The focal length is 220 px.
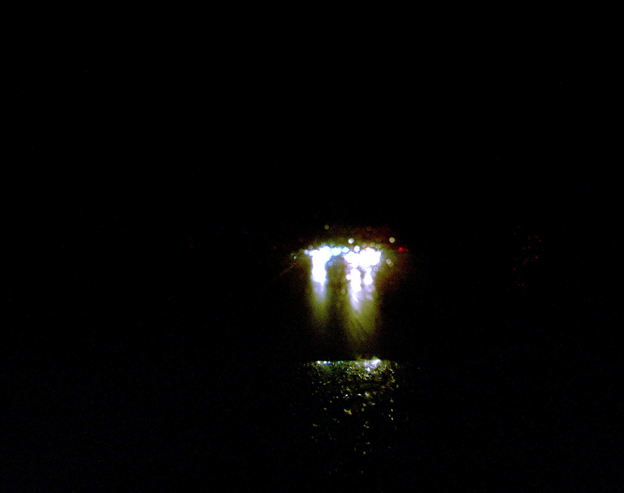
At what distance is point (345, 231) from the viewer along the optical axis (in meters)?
2.70

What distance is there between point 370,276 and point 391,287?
3.78 meters

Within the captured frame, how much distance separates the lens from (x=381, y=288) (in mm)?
9211

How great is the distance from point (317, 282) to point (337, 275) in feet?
8.86

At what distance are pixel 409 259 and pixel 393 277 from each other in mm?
12763

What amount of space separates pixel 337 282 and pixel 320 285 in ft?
3.92

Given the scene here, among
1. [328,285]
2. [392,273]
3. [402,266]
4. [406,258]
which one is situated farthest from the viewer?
[406,258]

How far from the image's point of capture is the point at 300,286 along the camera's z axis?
31.3 ft

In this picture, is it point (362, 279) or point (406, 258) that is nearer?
point (362, 279)

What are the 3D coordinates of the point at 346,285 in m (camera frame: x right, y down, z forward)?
(1.45, 1.60, 9.66)

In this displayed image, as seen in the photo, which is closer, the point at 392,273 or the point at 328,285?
the point at 328,285

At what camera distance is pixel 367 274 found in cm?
1429

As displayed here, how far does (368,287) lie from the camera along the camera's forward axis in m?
9.19

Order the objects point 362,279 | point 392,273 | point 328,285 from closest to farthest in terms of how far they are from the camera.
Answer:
point 328,285, point 362,279, point 392,273

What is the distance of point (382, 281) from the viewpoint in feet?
37.0

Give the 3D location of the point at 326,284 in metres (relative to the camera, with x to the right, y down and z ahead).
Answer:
(0.57, 1.59, 9.86)

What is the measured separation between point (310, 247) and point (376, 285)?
6917 cm

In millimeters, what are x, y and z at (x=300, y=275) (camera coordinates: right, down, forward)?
(-759, 1630, 13396)

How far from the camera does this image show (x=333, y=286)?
30.8ft

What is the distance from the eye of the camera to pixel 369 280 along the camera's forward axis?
36.8 feet

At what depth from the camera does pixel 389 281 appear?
11.1 meters

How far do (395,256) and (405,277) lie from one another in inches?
684
